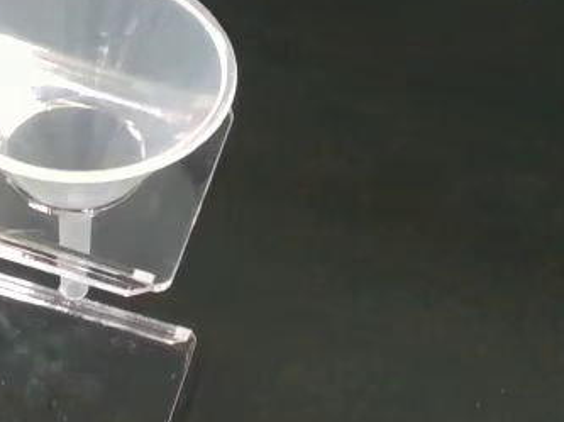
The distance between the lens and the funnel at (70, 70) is 12.6 inches.
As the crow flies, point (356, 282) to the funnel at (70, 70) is 9.1 inches.
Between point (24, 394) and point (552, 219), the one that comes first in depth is point (24, 394).
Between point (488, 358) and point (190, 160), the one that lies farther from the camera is point (488, 358).
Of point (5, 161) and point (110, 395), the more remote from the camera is point (110, 395).
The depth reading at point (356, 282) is 20.1 inches.
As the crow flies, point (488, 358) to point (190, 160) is 9.3 inches.
